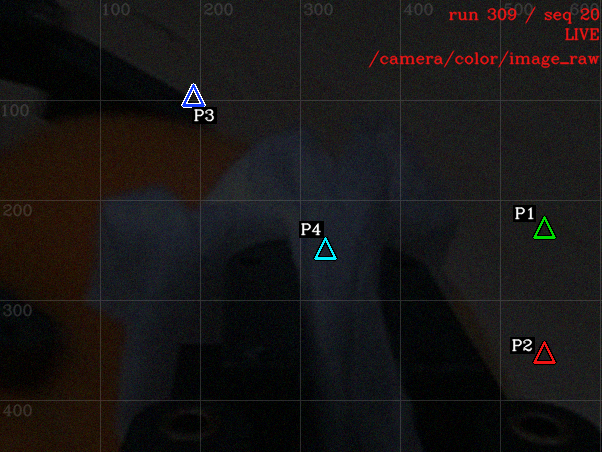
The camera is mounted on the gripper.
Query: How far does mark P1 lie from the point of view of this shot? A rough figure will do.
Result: 276 millimeters
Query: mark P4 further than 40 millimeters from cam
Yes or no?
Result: yes
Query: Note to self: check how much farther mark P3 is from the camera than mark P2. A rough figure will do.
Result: 117 millimeters
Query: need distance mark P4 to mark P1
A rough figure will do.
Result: 197 millimeters
